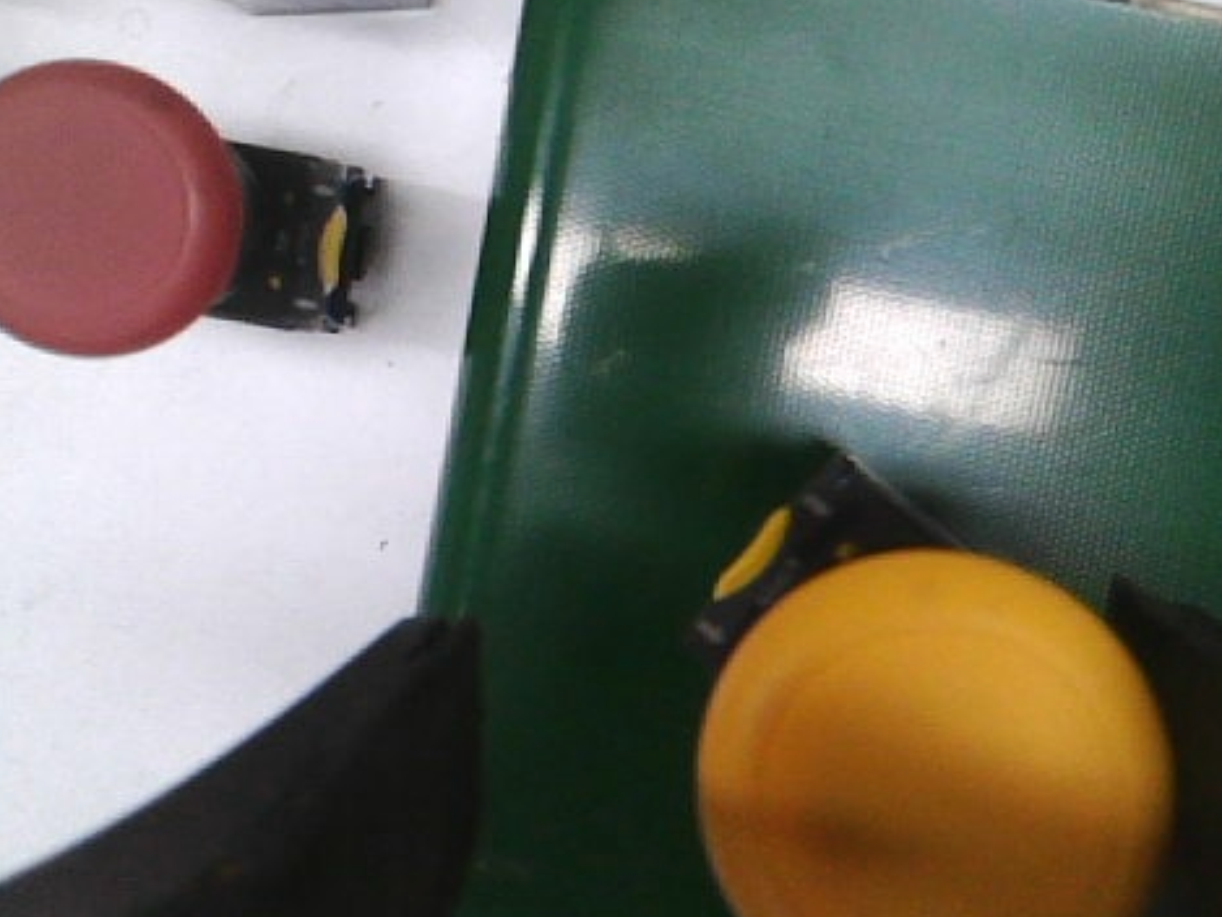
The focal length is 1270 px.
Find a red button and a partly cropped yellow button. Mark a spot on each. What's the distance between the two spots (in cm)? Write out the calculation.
Red button: at (97, 199), depth ≈ 16.3 cm
Partly cropped yellow button: at (936, 764), depth ≈ 10.8 cm
Gap in the image plane ≈ 11.4 cm
Depth gap = 16.3 - 10.8 = 5.5 cm
Distance = √(gap in the image plane² + depth gap²) = √(11.4² + 5.5²) = 12.7 cm
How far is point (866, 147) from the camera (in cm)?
17.3
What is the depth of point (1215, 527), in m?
0.178
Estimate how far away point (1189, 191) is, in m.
0.175
